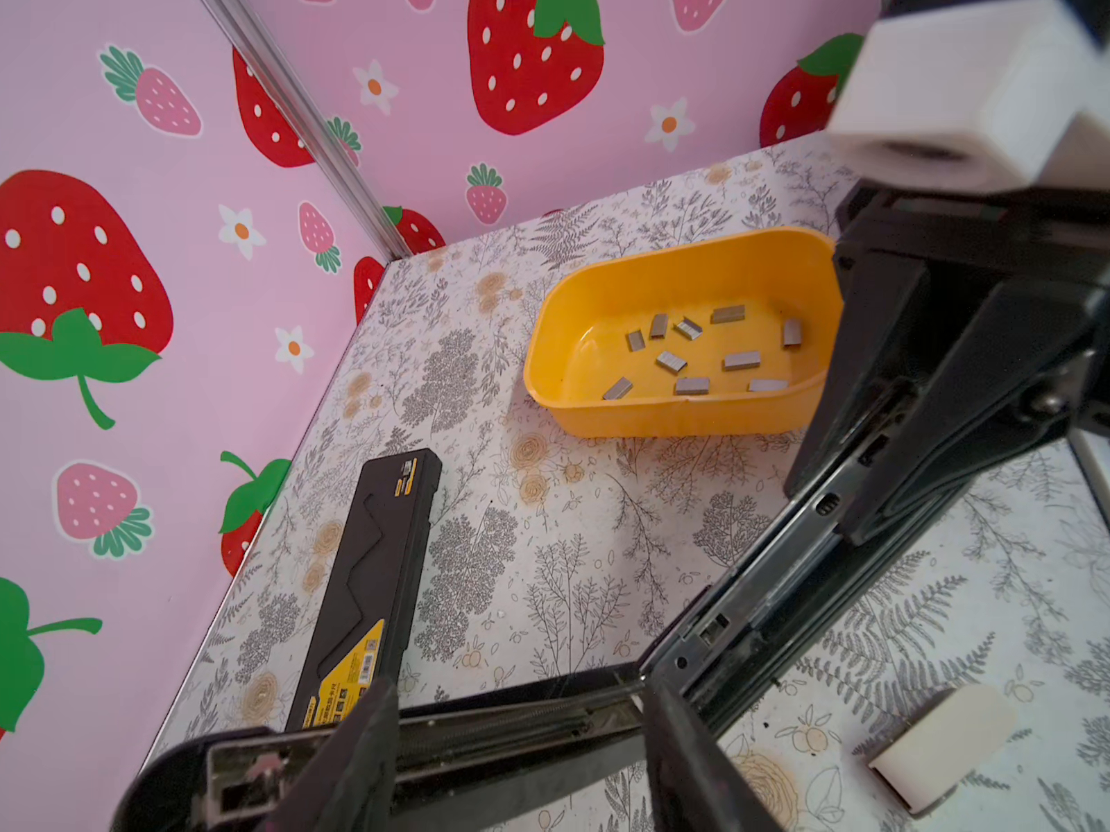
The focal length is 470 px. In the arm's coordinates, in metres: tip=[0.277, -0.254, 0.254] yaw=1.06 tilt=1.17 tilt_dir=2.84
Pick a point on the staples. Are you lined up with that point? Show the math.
Staples: at (669, 361)
Going straight down, the gripper lands at: (627, 746)
Error right in the picture ≈ 0.038 m
Error up in the picture ≈ 0.293 m
Picture right, in the arm's axes = (cos(yaw), sin(yaw)) = (cos(1.06), sin(1.06)) = (0.489, 0.872)
Picture up, in the arm's axes = (-sin(yaw), cos(yaw)) = (-0.872, 0.489)
Move = error right * picture right + error up * picture up = 0.038 * (0.489, 0.872) + 0.293 * (-0.872, 0.489) = (-0.237, 0.176) m
Target = tip + move = (0.277, -0.254) + (-0.237, 0.176) = (0.040, -0.078) m
Length of the move = sqrt((-0.237)^2 + 0.176^2) = 0.295 m
Lined up (within 0.02 m)? 0.295 >= 0.02, so no
